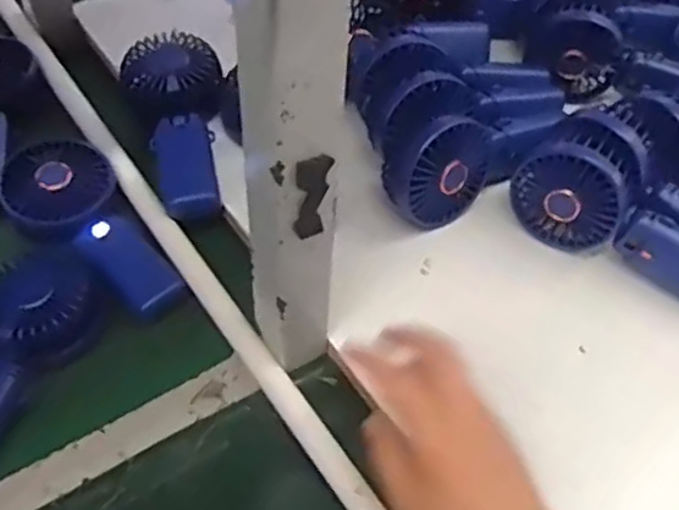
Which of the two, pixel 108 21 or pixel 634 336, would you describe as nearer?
pixel 634 336

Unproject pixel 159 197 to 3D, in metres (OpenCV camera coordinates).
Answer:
(-0.143, -0.045, 0.614)

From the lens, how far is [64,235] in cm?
58.4

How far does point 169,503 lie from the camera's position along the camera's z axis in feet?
1.593

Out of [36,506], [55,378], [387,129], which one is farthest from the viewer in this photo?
[387,129]

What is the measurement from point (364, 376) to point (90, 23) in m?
0.496

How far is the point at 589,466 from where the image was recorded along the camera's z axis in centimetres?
50.7

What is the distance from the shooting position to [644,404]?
540 millimetres

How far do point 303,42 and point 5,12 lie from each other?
0.567m

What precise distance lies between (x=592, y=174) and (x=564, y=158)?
0.024m

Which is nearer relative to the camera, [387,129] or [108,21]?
[387,129]

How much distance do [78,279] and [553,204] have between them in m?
0.359

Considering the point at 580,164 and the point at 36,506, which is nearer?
the point at 36,506

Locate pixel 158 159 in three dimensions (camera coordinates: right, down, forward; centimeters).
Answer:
(-14.7, -7.7, 62.8)

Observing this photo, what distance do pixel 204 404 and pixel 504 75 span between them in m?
0.377

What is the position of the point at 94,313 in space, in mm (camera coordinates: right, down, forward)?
(-177, 43, 557)

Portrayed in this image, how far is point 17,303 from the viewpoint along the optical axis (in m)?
0.530

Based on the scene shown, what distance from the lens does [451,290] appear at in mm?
582

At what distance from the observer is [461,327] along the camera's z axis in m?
0.560

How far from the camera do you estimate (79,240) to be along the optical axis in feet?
1.919

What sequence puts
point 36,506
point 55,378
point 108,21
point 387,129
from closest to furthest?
point 36,506
point 55,378
point 387,129
point 108,21

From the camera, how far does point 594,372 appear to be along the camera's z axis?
55.0cm

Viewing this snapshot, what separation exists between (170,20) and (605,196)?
455 millimetres
